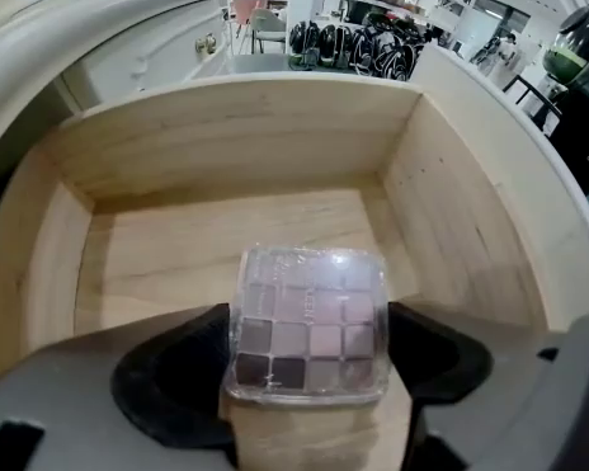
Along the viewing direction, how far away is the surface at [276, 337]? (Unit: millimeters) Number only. 88
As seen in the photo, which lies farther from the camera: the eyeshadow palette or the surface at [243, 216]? surface at [243, 216]
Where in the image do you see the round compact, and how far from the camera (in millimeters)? Not in this picture.
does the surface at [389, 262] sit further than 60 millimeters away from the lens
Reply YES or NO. YES.
